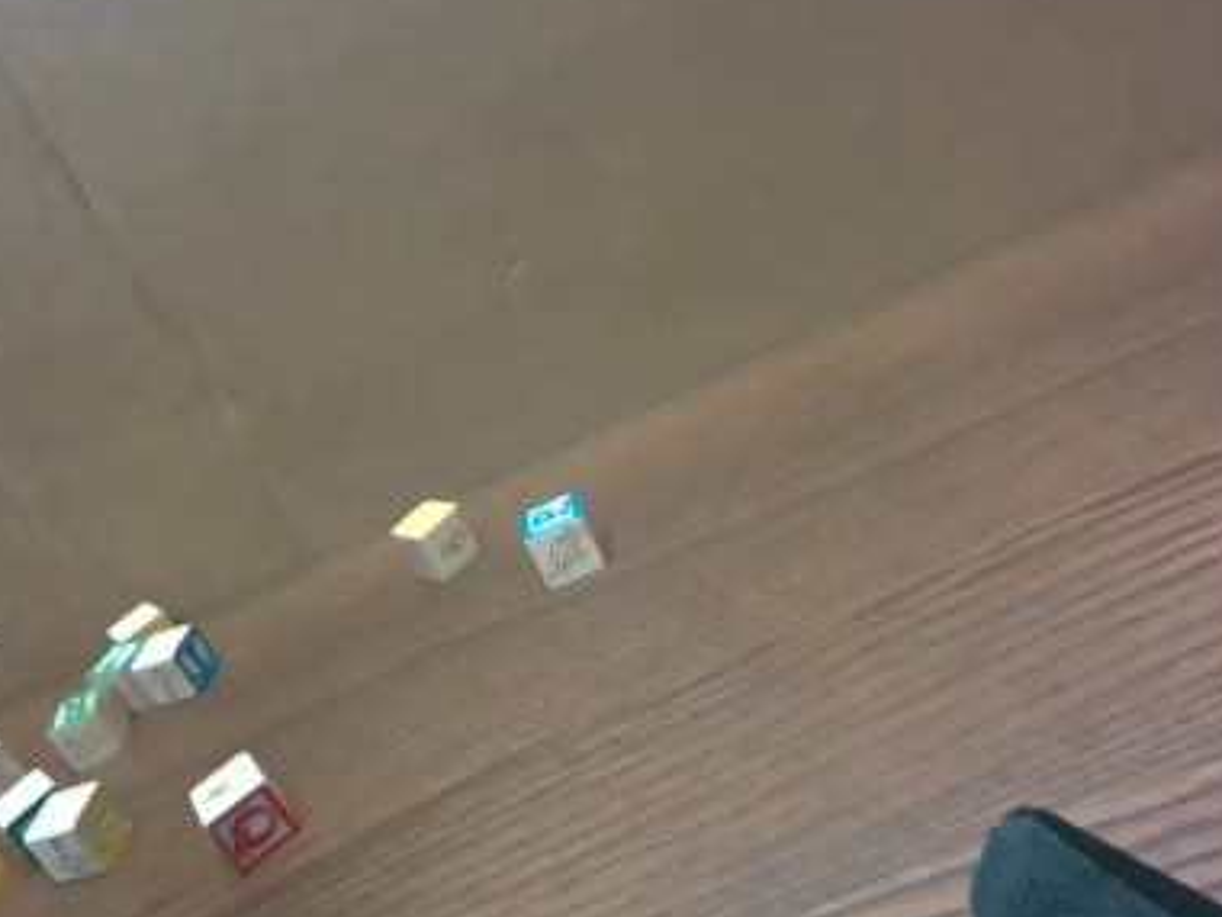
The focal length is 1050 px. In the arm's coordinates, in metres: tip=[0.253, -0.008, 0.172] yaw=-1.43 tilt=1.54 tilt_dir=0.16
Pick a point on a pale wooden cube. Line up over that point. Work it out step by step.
Pale wooden cube: at (82, 828)
Going straight down, the gripper lands: below the image
Offset right in the image ≈ -0.287 m
Offset up in the image ≈ 0.277 m
Image right, in the arm's axes = (cos(yaw), sin(yaw)) = (cos(-1.43), sin(-1.43)) = (0.140, -0.990)
Image up, in the arm's axes = (-sin(yaw), cos(yaw)) = (0.990, 0.140)
Move = offset right * image right + offset up * image up = -0.287 * (0.140, -0.990) + 0.277 * (0.990, 0.140) = (0.234, 0.323) m
Goal = tip + move = (0.253, -0.008) + (0.234, 0.323) = (0.487, 0.315) m
Length of the move = sqrt(0.234^2 + 0.323^2) = 0.399 m
Lined up before the move (within 0.02 m)? 0.399 >= 0.02, so no
